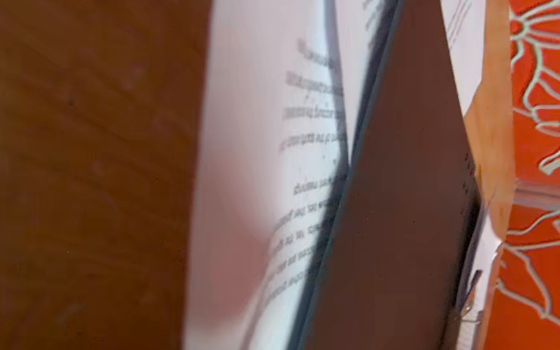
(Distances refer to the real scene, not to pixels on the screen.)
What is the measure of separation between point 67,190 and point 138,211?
0.014 meters

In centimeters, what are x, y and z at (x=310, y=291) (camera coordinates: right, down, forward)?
(1.0, 3.5, 13.6)

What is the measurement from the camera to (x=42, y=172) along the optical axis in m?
0.060

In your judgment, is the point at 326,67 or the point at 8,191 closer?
the point at 8,191

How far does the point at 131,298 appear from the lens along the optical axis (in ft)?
0.250

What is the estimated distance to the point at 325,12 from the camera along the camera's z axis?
0.392ft

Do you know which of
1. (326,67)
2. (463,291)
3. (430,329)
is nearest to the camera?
(326,67)

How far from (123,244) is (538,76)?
572 millimetres

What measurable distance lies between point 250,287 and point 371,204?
0.073 metres

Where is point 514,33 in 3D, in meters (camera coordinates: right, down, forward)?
(0.253, -0.141, 0.471)

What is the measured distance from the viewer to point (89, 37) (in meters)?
0.064

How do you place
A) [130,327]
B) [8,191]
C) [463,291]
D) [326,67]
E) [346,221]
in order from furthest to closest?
[463,291] → [346,221] → [326,67] → [130,327] → [8,191]

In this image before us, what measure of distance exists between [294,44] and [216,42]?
0.093ft

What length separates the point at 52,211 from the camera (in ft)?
0.205

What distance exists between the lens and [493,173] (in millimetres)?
484

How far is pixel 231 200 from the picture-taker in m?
0.097

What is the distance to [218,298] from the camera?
97mm

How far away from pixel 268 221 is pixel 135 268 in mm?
41

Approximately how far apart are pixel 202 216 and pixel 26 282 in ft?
0.116

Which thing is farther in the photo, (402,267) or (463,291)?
(463,291)

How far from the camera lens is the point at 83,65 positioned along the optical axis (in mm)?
64

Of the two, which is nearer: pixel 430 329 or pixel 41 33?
pixel 41 33

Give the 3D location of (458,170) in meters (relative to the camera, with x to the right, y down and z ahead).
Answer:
(0.123, -0.003, 0.297)
